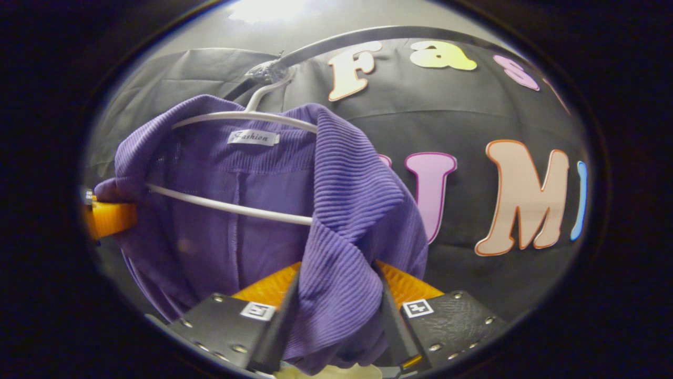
The range from the camera to the spot at pixel column 361, row 69 is 46.5 centimetres.
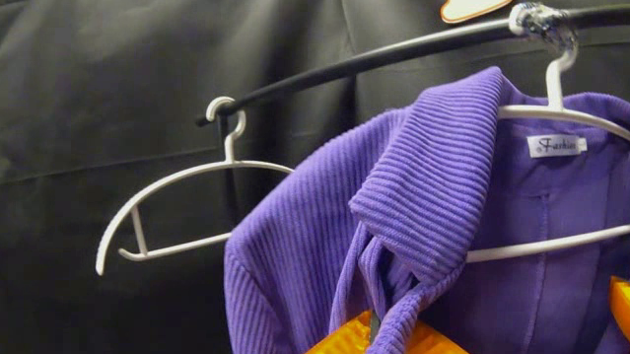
The range from the camera to the spot at pixel column 525, row 63 is 43.9 centimetres.
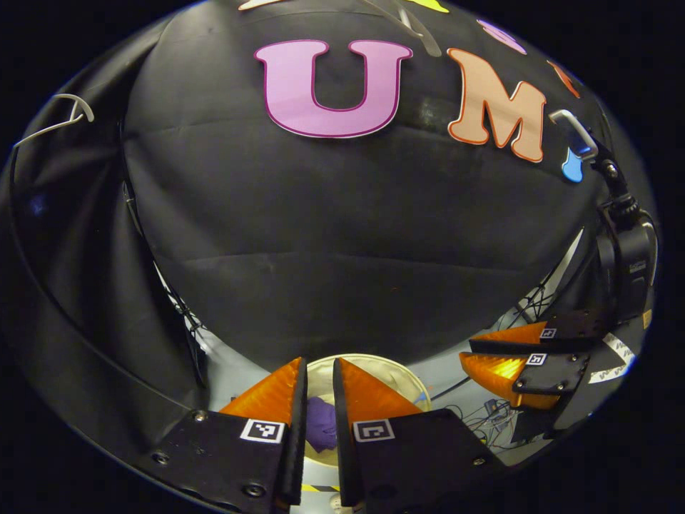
The range from the camera to the spot at pixel column 421, row 211 is 46.5 centimetres.
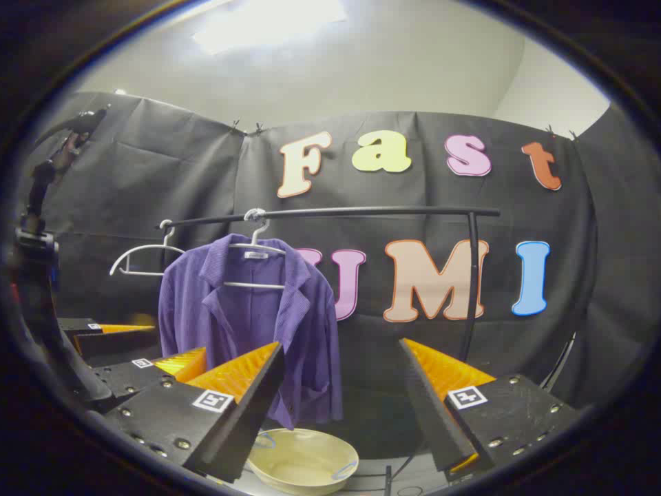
The range from the camera to the spot at pixel column 332, row 127 is 92.2 centimetres.
